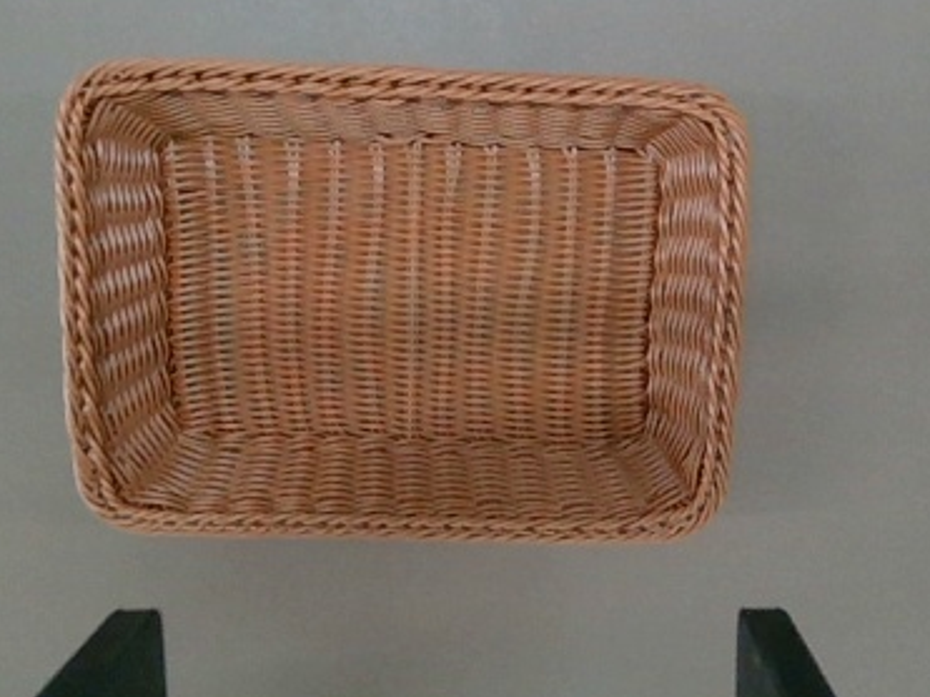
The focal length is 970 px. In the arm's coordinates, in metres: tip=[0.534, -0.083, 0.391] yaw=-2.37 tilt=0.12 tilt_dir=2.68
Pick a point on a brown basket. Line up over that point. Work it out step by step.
Brown basket: at (394, 81)
Going straight down, the gripper lands at: (468, 240)
Error right in the picture ~ -0.034 m
Error up in the picture ~ 0.089 m
Picture right, in the arm's axes = (cos(yaw), sin(yaw)) = (cos(-2.37), sin(-2.37)) = (-0.717, -0.697)
Picture up, in the arm's axes = (-sin(yaw), cos(yaw)) = (0.697, -0.717)
Move = error right * picture right + error up * picture up = -0.034 * (-0.717, -0.697) + 0.089 * (0.697, -0.717) = (0.086, -0.040) m
New position = tip + move = (0.534, -0.083) + (0.086, -0.040) = (0.620, -0.123) m
Distance to move = sqrt(0.086**2 + (-0.040)**2) = 0.095 m
Lined up before the move (within 0.02 m)? 0.095 >= 0.02, so no
